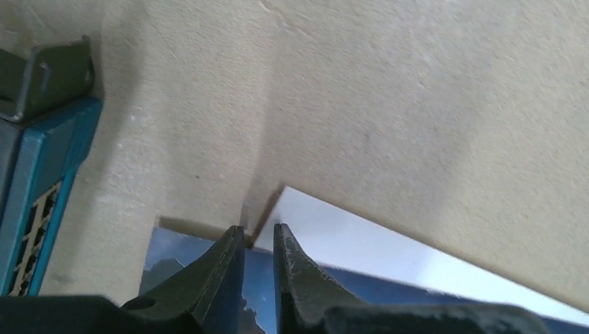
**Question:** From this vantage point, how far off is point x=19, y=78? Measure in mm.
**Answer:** Approximately 106 millimetres

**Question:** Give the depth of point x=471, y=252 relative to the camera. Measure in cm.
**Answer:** Approximately 17.1 centimetres

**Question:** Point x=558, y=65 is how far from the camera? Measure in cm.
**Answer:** Approximately 14.1 centimetres

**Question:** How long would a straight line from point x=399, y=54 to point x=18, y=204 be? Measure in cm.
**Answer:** Approximately 13.1 centimetres

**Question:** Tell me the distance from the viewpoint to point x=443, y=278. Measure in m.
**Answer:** Approximately 0.171 metres

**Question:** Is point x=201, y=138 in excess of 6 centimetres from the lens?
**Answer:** Yes

